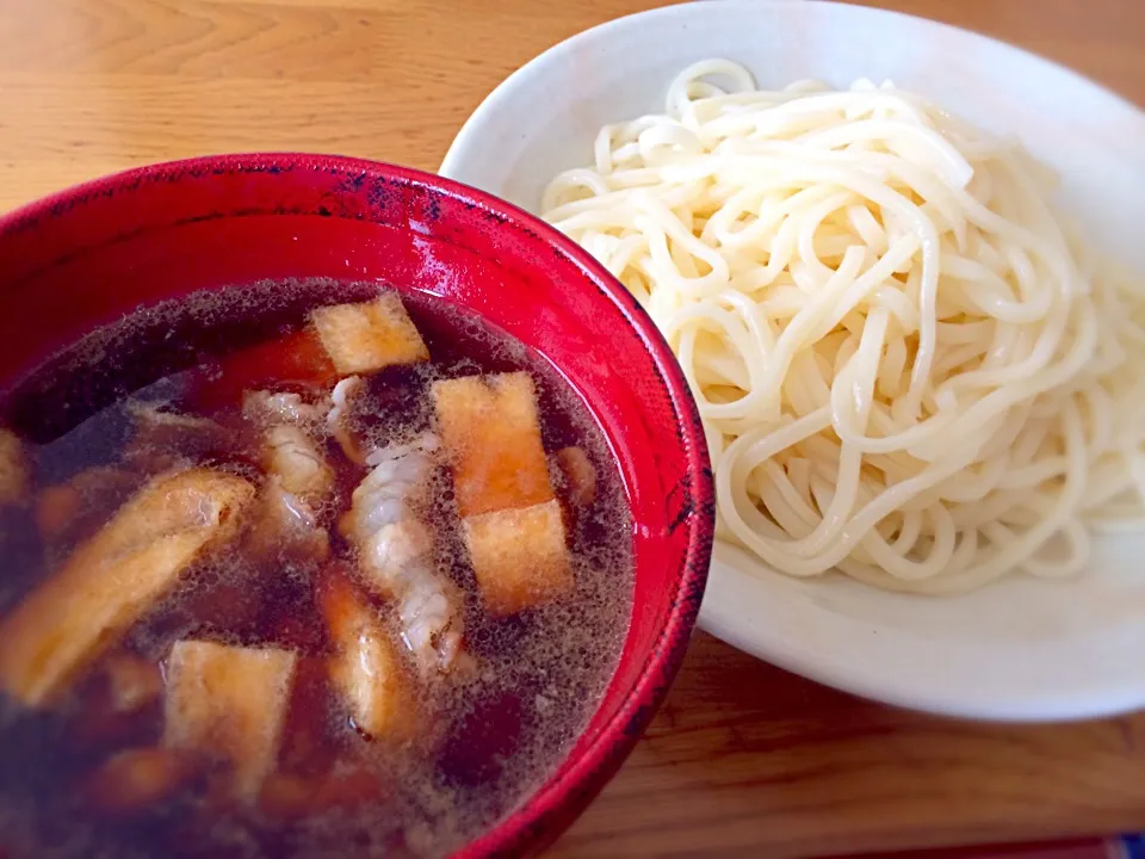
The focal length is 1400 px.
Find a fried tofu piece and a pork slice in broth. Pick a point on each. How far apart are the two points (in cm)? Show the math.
Fried tofu piece: pixel (367, 665), depth ~ 26.3 cm
Pork slice in broth: pixel (407, 552), depth ~ 27.6 cm
Offset across the image ~ 2.1 cm
Depth offset = 27.6 - 26.3 = 1.3 cm
Straight-line distance = sqrt(offset across the image**2 + depth offset**2) = sqrt(2.1**2 + 1.3**2) = 2.5 cm
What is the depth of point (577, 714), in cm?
25.3
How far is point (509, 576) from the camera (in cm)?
27.6
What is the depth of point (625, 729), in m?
0.224
